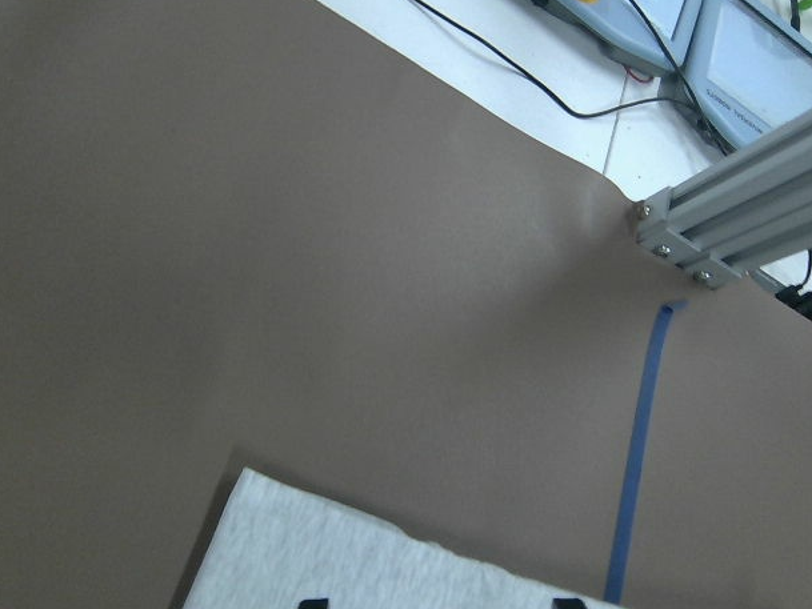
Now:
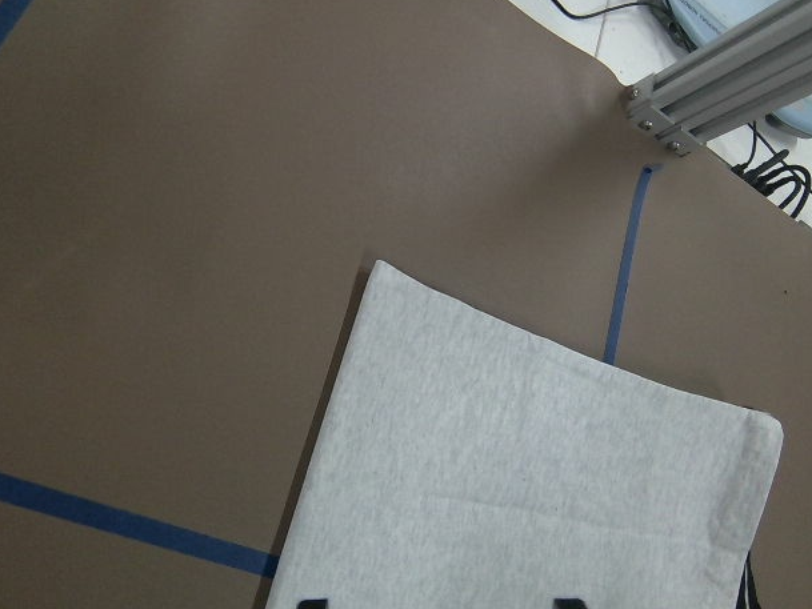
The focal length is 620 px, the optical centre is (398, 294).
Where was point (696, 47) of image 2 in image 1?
[730, 148]
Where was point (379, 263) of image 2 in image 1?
[246, 473]
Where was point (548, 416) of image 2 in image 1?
out of view
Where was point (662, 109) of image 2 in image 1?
[682, 233]
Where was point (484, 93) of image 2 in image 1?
[435, 217]
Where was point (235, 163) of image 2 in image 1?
[38, 329]
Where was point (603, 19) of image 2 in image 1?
[616, 117]
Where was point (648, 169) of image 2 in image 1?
[667, 308]
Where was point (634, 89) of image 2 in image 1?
[644, 207]
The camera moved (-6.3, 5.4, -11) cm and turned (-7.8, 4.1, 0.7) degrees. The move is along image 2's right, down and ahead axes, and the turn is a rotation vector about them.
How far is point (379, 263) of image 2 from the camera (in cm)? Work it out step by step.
In image 1: (246, 473)
Lens distortion: small
Corrected for the turn = (246, 473) rotated by (7.8, -4.1, -0.7) degrees = (205, 389)
Shift in x = 205 - 379 = -174 px
Pixels from centre = 205 - 398 = -193 px
Depth = (focal length * move right - pixels from centre * move ahead) / shift = (620 * (-6.3) - (-193) * (-11)) / (-174) = (-3906 - 2123) / (-174) = -6029 / (-174) = 34.6 cm
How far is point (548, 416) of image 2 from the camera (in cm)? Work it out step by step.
In image 1: out of view, so can't triangulate
Depth ~ 39.0 cm
